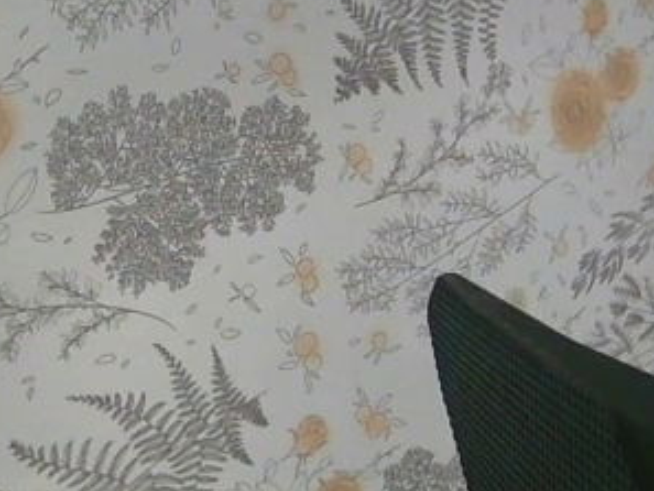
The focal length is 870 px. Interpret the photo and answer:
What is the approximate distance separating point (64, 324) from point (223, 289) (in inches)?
2.92

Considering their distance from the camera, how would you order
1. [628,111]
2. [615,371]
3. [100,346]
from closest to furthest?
[615,371] → [100,346] → [628,111]

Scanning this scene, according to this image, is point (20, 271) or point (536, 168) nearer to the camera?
point (20, 271)

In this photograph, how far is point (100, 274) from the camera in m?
0.355

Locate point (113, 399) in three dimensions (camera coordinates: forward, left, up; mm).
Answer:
(364, 91, -65)

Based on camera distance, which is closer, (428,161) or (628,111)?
(428,161)

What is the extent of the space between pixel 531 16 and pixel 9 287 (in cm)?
31.1

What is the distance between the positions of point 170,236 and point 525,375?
0.278 metres

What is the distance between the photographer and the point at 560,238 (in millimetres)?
505

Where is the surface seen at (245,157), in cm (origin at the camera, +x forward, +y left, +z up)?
(38.8, 3.7, 4.0)

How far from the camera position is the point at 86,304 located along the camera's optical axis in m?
0.353

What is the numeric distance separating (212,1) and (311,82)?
62 millimetres

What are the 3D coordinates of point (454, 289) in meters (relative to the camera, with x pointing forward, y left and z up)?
(0.143, -0.020, -0.007)

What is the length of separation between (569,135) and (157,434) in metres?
0.283

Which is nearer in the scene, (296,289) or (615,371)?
(615,371)

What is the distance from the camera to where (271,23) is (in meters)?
0.389

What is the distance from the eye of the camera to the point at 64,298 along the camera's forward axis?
34.7 cm

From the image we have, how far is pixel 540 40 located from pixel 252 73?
0.182 meters

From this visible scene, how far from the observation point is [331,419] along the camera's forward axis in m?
0.429

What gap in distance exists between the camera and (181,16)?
36.4 cm

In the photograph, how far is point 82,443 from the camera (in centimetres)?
35.8

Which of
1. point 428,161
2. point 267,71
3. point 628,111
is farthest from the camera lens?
point 628,111

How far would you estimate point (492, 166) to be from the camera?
47.2 cm
